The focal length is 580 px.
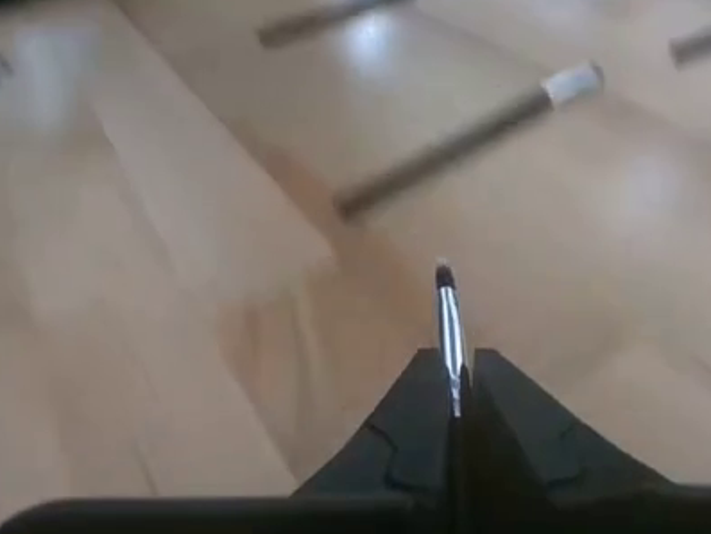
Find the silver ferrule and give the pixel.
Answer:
(452, 362)

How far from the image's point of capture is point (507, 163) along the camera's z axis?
216 millimetres

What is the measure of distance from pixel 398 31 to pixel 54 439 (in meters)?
0.253

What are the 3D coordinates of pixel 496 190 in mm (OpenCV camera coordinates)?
(51, -27, 206)

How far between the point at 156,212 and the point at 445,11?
0.201 m

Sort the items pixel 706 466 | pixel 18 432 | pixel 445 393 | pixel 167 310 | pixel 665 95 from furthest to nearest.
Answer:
pixel 665 95 > pixel 167 310 > pixel 18 432 > pixel 706 466 > pixel 445 393

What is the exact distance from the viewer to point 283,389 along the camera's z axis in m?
0.158

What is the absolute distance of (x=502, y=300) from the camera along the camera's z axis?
6.65 inches

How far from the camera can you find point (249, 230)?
0.209 metres

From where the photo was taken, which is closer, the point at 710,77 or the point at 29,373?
the point at 29,373

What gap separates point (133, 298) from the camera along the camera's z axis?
0.192 metres

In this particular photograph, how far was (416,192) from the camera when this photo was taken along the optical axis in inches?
8.31

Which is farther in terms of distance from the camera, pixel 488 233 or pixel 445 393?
pixel 488 233

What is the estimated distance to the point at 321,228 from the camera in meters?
0.204

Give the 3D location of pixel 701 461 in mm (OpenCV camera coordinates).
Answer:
(79, 44, 126)

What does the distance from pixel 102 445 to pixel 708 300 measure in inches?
6.66

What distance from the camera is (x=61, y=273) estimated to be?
206 millimetres

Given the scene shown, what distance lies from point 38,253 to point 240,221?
0.241ft
